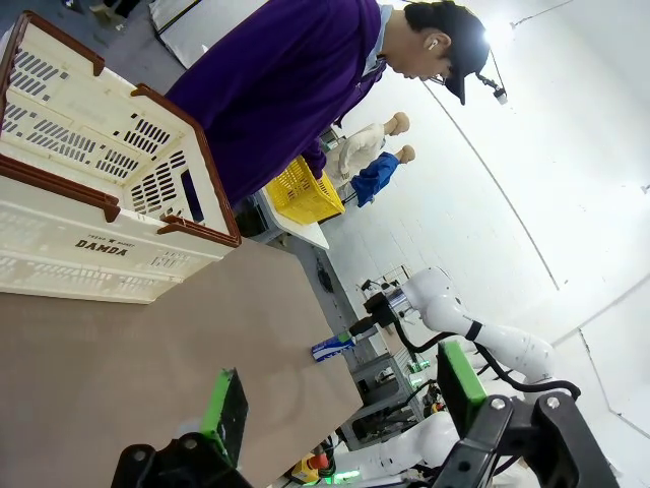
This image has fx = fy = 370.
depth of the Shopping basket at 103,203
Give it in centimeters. 28.9
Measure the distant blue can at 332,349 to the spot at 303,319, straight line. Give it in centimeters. 12.8
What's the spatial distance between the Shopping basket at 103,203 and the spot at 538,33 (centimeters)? 467.2
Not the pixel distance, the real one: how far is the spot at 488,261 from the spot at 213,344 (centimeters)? 342.7
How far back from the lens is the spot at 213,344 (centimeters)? 64.2
